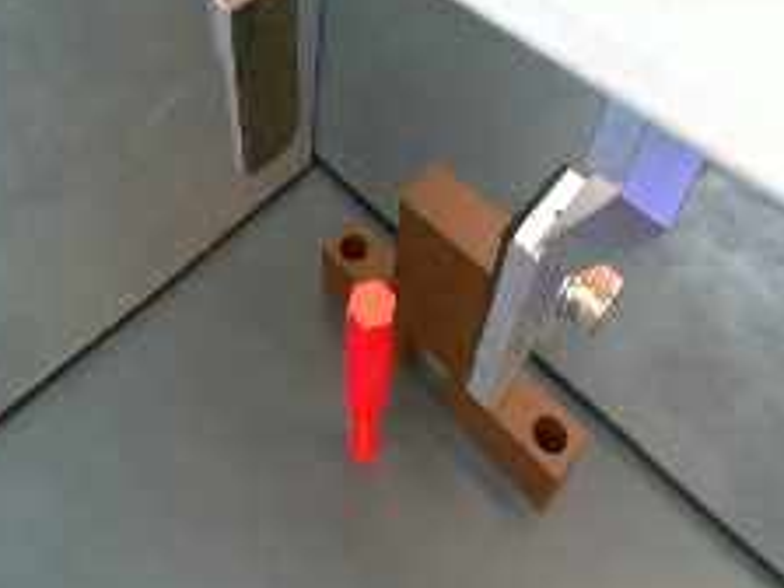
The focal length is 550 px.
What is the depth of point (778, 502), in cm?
28.5
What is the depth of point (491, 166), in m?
0.367
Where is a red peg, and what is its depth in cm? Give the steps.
Position in the image: (369, 376)
Edges: (345, 369), (391, 372)
Size in pixels = sqrt((391 - 345)^2 + (372 - 369)^2) = 46 px
Actual size: about 2.2 cm
Distance from the camera = focal length * actual size / size in pixels = 550 * 2.2 / 46 = 26.3 cm
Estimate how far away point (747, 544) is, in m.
0.293
